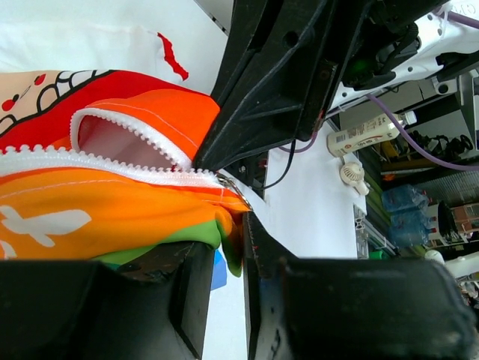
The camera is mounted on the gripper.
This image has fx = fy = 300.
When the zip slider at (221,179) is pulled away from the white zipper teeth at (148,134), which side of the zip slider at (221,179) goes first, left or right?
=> Right
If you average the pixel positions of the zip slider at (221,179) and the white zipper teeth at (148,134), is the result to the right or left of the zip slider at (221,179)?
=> Left
